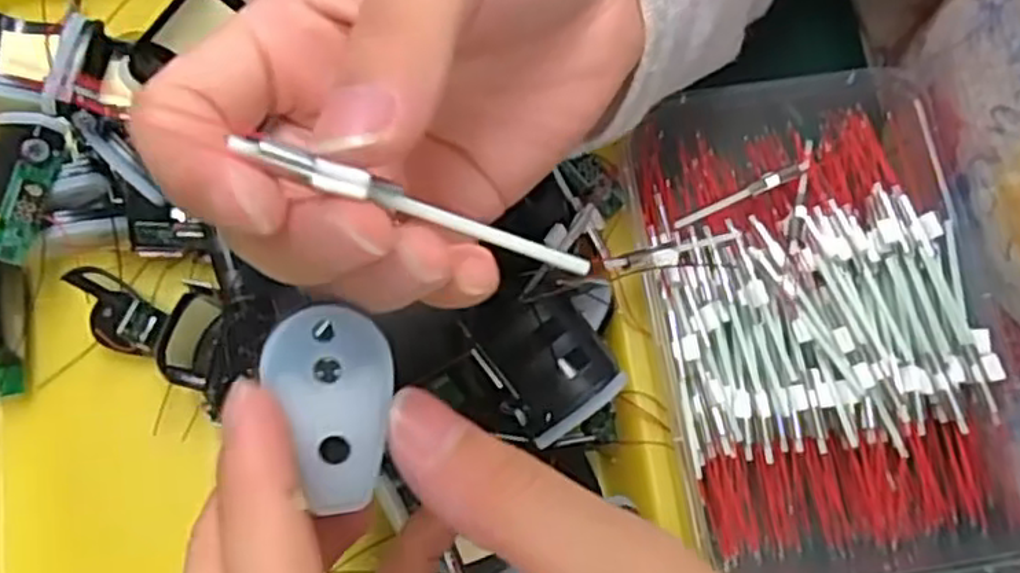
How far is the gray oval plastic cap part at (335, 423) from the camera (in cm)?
14.3
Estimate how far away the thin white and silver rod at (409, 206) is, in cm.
13.1
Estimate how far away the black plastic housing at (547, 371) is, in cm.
26.6
